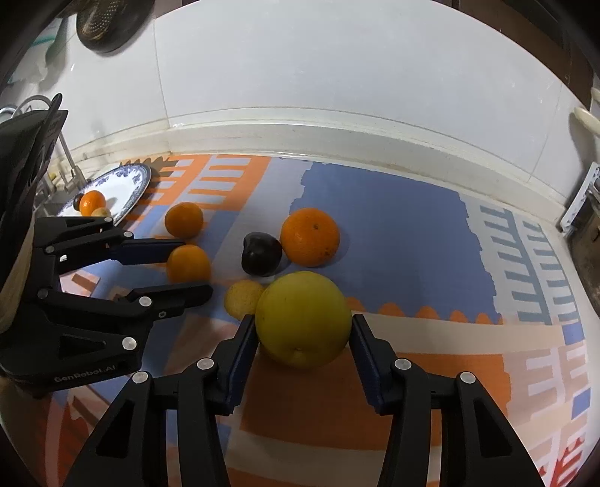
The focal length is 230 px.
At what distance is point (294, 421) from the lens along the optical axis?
100mm

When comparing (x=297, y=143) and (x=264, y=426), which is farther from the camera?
(x=297, y=143)

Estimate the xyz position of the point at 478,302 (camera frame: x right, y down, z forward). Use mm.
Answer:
(141, 37, 145)

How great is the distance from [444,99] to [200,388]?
1.104ft

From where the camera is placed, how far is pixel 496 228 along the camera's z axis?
203 millimetres

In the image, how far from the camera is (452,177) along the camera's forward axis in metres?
0.25

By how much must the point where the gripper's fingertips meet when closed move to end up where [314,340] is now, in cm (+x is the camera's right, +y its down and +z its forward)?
(0.4, -0.2, -3.7)

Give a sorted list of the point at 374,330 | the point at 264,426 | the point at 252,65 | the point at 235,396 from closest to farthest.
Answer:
the point at 235,396
the point at 264,426
the point at 374,330
the point at 252,65

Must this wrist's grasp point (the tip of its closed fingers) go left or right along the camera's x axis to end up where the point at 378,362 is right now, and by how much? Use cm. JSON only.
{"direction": "right", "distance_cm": 2.7}

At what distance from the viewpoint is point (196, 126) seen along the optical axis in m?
0.27

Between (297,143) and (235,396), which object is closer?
(235,396)

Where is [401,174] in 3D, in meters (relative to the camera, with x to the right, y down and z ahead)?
(0.120, -0.102, 0.253)

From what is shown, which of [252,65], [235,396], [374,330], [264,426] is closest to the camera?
[235,396]

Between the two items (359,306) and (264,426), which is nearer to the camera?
(264,426)

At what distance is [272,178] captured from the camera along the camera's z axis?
239mm

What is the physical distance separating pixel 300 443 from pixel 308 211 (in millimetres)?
144

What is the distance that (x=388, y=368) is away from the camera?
0.242 ft

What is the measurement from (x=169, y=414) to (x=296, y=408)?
0.08 metres

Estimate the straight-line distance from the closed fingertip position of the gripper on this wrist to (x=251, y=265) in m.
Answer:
0.05

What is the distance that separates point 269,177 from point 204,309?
0.16 metres

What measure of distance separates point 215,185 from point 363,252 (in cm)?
17.4

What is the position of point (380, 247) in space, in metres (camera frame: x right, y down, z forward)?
(0.063, -0.009, 0.180)

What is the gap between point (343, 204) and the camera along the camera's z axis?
0.21 metres

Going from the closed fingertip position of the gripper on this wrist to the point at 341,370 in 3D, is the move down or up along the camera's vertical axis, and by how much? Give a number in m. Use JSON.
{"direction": "down", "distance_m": 0.028}

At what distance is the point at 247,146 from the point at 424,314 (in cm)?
28.9

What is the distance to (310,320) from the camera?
9.3cm

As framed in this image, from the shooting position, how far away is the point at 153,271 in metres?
0.16
